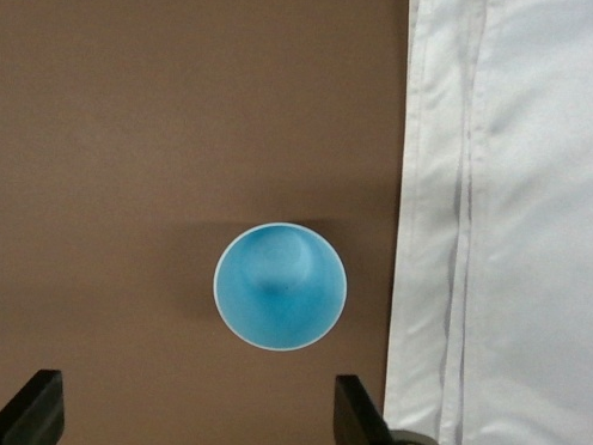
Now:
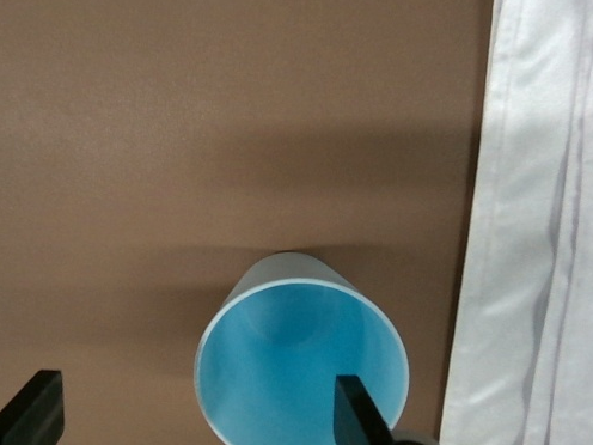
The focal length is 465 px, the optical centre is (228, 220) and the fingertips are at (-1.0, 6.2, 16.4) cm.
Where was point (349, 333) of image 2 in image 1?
[317, 278]
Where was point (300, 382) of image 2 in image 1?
[283, 314]
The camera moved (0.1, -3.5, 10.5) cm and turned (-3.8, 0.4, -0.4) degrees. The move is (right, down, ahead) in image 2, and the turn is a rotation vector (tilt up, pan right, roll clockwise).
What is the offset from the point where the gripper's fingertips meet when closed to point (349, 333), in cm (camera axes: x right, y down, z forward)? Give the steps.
In image 1: (317, 278)
Lens distortion: small
Without the rotation = (317, 278) rotated by (3.8, -0.4, 0.4) degrees = (313, 247)
Parallax in y = 247 - 333 = -86 px
Pixels from centre = 247 - 220 = 27 px
Depth = (focal length · move down - pixels from centre · move ahead) / parallax = (465 · (-3.5) - 27 · 10.5) / (-86) = (-1627.5 - 283.5) / (-86) = -1911 / (-86) = 22.2 cm
Right of the camera = (x - centre x) · depth / focal length = (349 - 228) · 22.2 / 465 = 5.8 cm
Down from the camera = (y - centre y) · depth / focal length = (333 - 220) · 22.2 / 465 = 5.4 cm
From the fingertips = (right, down, depth) - fingertips = (5.8, 5.4, 22.2) - (-1.0, 6.2, 16.4) = (6.8, -0.8, 5.8) cm
Between the fingers? no
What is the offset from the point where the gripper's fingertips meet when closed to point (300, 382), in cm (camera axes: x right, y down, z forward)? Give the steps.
In image 1: (283, 314)
Lens distortion: small
Without the rotation = (283, 314) rotated by (3.8, -0.4, 0.4) degrees = (279, 283)
Parallax in y = 283 - 382 = -99 px
Pixels from centre = 283 - 220 = 63 px
Depth = (focal length · move down - pixels from centre · move ahead) / parallax = (465 · (-3.5) - 63 · 10.5) / (-99) = (-1627.5 - 661.5) / (-99) = -2289 / (-99) = 23.1 cm
Right of the camera = (x - centre x) · depth / focal length = (300 - 228) · 23.1 / 465 = 3.6 cm
Down from the camera = (y - centre y) · depth / focal length = (382 - 220) · 23.1 / 465 = 8.0 cm
From the fingertips = (right, down, depth) - fingertips = (3.6, 8.0, 23.1) - (-1.0, 6.2, 16.4) = (4.6, 1.8, 6.7) cm
Between the fingers? no
